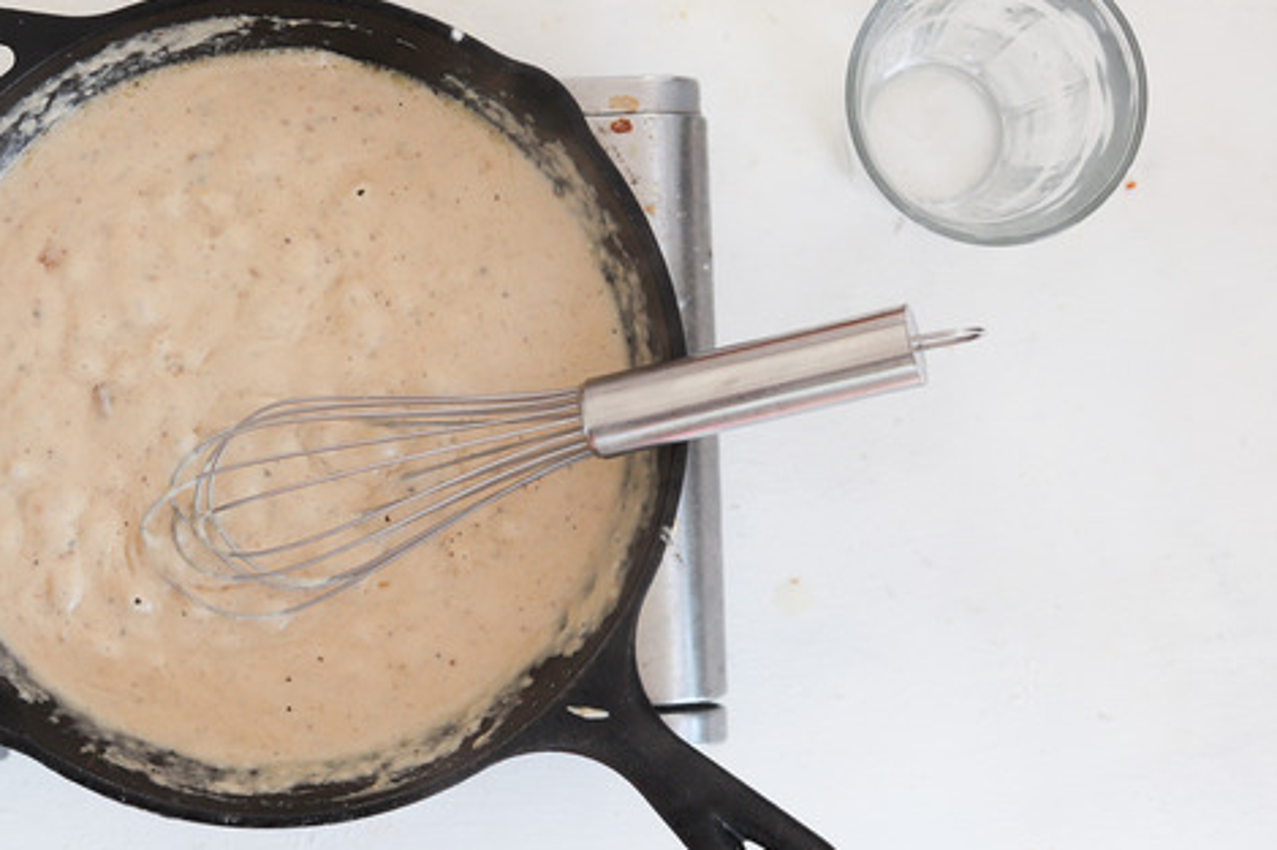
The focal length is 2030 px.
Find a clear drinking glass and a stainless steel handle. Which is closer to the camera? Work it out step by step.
Clear drinking glass: at (995, 93), depth ~ 73.3 cm
Stainless steel handle: at (756, 381), depth ~ 55.3 cm
Comparison: 55.3 < 73.3
Answer: stainless steel handle
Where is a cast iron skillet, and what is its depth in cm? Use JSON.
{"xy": [158, 778], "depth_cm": 64.1}
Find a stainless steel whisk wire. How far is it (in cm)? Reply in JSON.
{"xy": [476, 454], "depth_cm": 62.7}
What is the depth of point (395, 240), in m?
0.65
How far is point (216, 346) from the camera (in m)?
0.64
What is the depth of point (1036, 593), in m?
0.73
